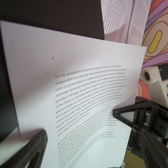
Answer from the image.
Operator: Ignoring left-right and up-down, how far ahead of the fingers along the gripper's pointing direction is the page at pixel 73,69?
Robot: Roughly 3.9 cm.
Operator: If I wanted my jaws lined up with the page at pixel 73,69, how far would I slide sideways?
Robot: My estimate is 2.0 cm to the left.
